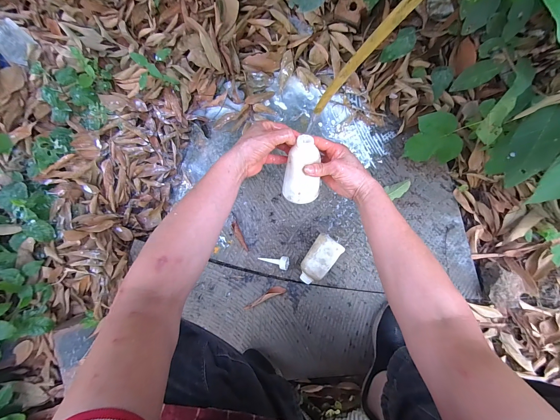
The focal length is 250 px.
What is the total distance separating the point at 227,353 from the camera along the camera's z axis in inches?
13.64

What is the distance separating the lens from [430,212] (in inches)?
22.43

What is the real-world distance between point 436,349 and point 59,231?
813 mm

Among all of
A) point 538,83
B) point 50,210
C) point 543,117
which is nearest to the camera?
point 543,117

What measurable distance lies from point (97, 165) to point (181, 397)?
0.608 m

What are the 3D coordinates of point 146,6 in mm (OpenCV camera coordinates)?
(-345, -523, 649)

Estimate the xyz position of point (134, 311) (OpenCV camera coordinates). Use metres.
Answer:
(-0.143, 0.100, 0.248)

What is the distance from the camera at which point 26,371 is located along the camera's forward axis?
63.9cm

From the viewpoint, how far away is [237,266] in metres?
0.611

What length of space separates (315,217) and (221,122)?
1.120 ft

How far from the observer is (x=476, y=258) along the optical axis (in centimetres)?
55.2

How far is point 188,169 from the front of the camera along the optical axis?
651mm

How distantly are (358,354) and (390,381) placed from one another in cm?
12.0

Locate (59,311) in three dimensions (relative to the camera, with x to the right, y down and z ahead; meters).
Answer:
(-0.558, 0.256, 0.636)

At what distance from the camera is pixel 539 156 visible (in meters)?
0.382

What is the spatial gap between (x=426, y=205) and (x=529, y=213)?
0.189 m

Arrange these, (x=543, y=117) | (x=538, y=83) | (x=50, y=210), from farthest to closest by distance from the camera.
(x=50, y=210) → (x=538, y=83) → (x=543, y=117)

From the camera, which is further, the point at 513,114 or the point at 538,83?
the point at 538,83

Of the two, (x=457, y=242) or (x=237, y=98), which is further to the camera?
(x=237, y=98)

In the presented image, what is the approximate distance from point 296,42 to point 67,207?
707 millimetres

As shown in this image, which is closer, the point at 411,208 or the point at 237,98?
the point at 411,208

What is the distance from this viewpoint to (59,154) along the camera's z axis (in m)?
0.631

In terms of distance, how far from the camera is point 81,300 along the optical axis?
635 millimetres
